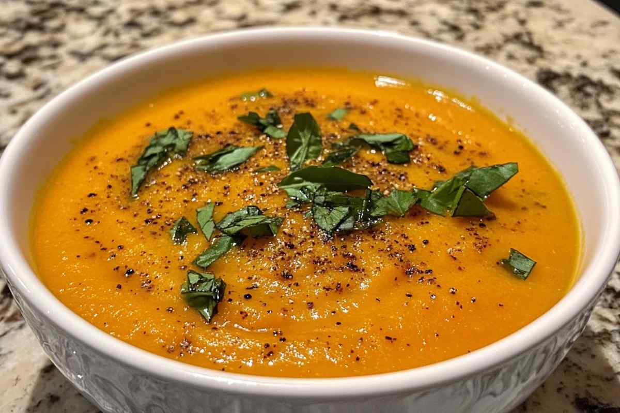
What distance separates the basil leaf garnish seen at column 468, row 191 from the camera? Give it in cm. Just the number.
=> 23.5
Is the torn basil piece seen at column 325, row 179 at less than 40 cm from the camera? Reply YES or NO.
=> YES
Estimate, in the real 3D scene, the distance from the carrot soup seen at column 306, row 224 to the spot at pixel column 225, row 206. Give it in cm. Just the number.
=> 2.2
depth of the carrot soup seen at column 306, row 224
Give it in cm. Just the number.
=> 23.7
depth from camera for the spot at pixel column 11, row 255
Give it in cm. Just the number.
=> 21.1
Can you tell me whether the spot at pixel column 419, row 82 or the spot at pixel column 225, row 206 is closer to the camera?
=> spot at pixel column 225, row 206
